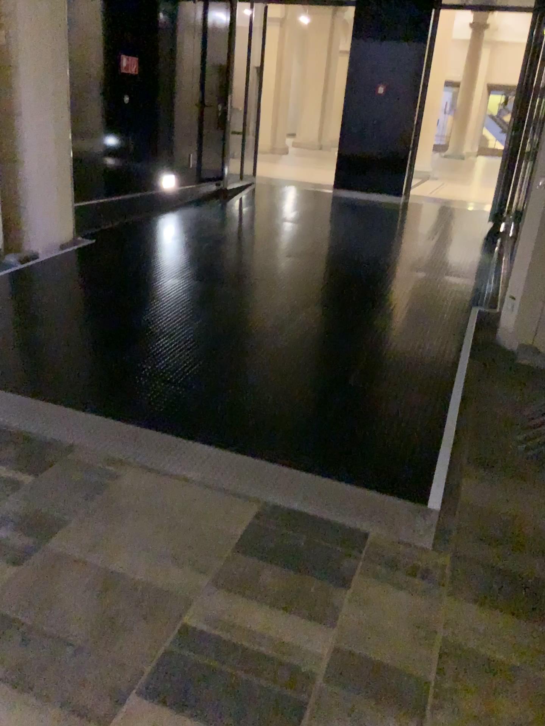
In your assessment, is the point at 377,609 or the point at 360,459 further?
the point at 360,459

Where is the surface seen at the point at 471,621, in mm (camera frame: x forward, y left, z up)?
(1975, -653, -871)

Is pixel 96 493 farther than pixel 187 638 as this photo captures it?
Yes

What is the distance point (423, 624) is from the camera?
194 centimetres

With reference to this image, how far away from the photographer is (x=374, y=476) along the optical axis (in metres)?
2.69

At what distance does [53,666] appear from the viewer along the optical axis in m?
1.69

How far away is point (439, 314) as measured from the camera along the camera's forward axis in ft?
15.3

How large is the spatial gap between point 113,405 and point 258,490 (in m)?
0.99

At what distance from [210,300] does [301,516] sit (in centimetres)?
235

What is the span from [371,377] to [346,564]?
159 centimetres

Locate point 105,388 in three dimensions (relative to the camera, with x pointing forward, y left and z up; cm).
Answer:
(325, 90, -18)

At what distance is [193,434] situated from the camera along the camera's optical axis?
115 inches

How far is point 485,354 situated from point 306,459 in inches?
84.7

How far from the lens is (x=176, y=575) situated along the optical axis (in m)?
2.06

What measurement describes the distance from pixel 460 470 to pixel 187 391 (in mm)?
1457

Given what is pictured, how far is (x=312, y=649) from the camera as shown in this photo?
1812 millimetres

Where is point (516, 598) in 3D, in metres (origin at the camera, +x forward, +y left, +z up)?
(2.09, -0.85, -0.84)

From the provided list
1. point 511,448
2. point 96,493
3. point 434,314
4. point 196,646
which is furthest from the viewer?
point 434,314

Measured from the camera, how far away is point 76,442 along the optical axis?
2.79 m

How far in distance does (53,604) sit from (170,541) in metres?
0.45

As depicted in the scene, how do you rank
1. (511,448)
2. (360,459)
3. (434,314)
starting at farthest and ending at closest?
(434,314) → (511,448) → (360,459)

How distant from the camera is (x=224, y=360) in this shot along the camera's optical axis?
363 cm
